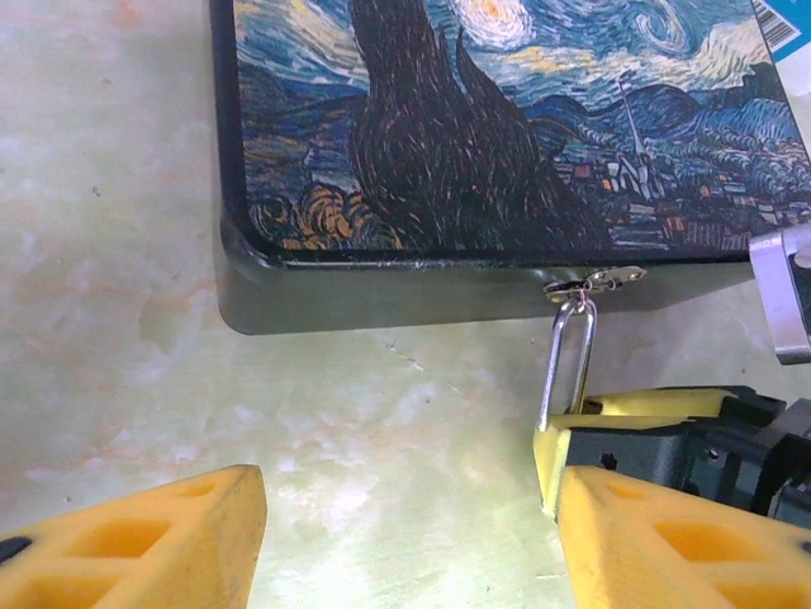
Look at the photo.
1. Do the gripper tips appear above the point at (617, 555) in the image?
Yes.
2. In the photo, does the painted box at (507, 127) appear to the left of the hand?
No.
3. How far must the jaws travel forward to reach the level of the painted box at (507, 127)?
Around 0.092m to go.
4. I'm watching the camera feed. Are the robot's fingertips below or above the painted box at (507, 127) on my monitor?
In the photo, the robot's fingertips are below the painted box at (507, 127).
